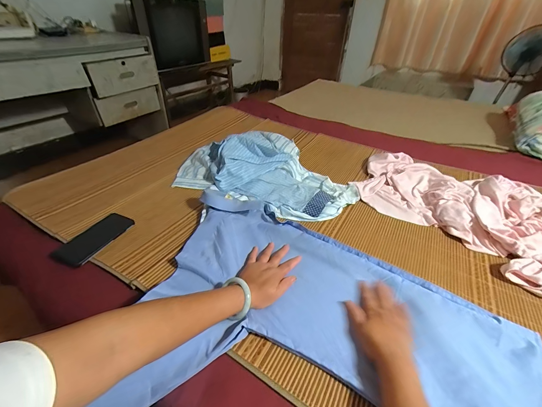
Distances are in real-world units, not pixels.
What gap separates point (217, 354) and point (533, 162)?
1.380 m

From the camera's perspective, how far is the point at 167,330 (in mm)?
327

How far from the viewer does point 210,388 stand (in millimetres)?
379

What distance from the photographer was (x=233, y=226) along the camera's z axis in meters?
0.626

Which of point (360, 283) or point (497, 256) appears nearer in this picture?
point (360, 283)

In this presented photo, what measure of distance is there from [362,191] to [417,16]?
80.03 inches

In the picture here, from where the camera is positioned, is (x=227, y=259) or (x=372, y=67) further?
(x=372, y=67)

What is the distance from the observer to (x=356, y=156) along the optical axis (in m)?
0.999

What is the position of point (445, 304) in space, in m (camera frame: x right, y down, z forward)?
(0.352, 0.203, 0.487)

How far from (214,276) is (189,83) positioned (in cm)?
227.7

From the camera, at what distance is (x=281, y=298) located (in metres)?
0.490

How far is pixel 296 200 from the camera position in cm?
73.1

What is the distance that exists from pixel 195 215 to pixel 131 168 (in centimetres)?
37.2

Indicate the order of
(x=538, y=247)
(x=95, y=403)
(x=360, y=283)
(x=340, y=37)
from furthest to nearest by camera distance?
(x=340, y=37)
(x=538, y=247)
(x=360, y=283)
(x=95, y=403)

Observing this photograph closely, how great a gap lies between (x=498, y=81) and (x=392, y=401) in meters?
2.663

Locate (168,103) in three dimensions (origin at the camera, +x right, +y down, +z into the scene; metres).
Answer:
(-0.931, -0.900, 2.186)

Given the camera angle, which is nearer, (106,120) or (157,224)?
(157,224)

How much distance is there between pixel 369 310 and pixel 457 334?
0.161 metres

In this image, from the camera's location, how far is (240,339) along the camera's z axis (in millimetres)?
419

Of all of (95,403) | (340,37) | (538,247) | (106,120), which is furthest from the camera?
(340,37)

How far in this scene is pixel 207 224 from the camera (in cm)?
60.8

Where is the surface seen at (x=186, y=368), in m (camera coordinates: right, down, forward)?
(-0.133, 0.260, 0.382)

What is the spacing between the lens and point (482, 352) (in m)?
0.419
